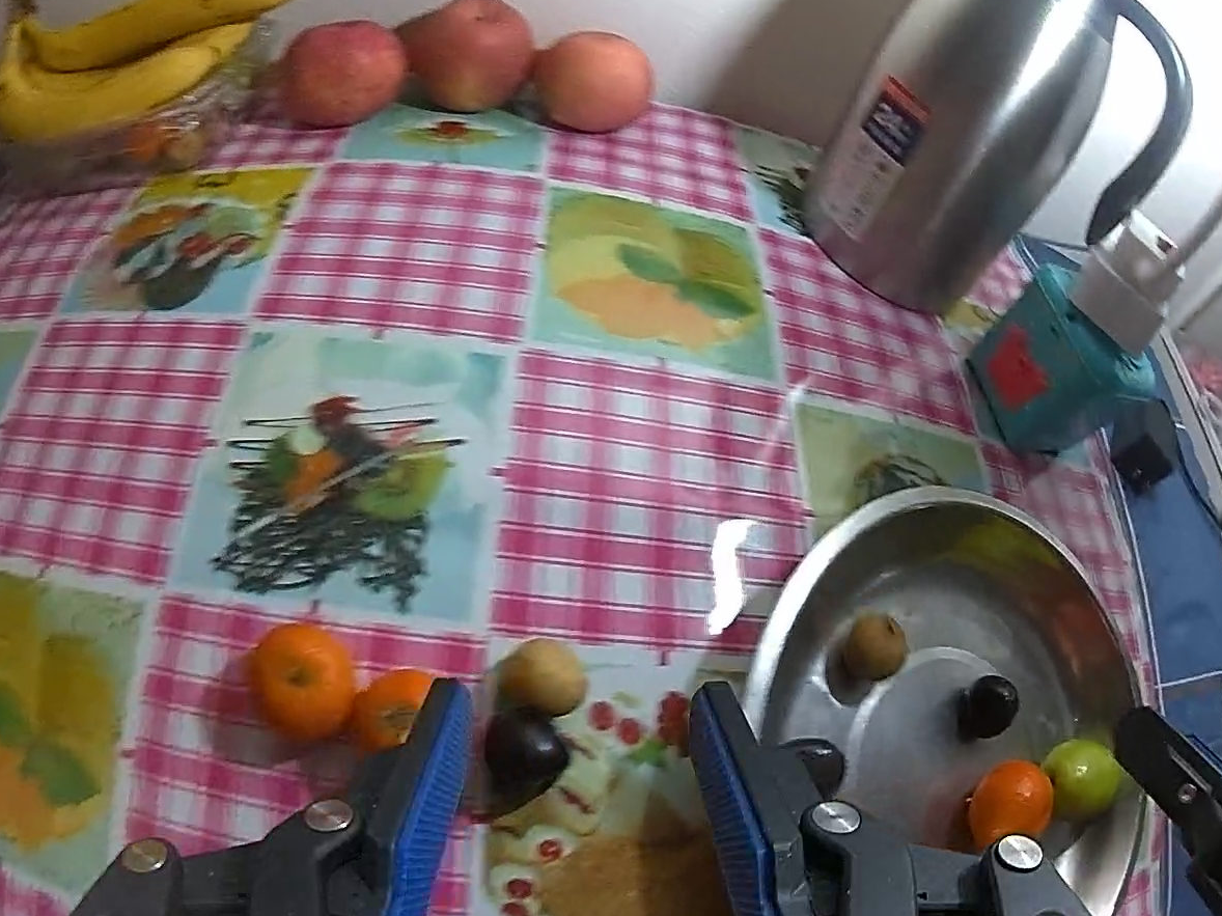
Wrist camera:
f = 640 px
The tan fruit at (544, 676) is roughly 29 mm across.
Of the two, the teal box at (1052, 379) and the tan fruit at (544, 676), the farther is the teal box.
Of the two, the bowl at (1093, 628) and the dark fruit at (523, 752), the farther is the bowl.
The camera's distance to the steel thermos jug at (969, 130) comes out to 225 mm.
